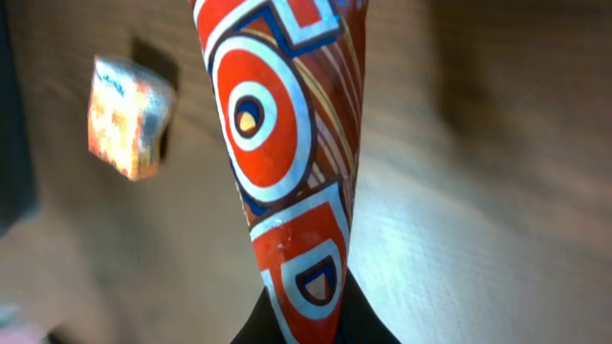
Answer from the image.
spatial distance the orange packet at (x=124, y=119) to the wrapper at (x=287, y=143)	20.3 centimetres.
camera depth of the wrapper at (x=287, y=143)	5.7 centimetres.
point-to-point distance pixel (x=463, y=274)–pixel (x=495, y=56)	11.1 centimetres.
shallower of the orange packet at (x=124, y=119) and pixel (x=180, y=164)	The orange packet at (x=124, y=119).
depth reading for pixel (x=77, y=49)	27.4 centimetres.
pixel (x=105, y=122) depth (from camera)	22.5 centimetres.
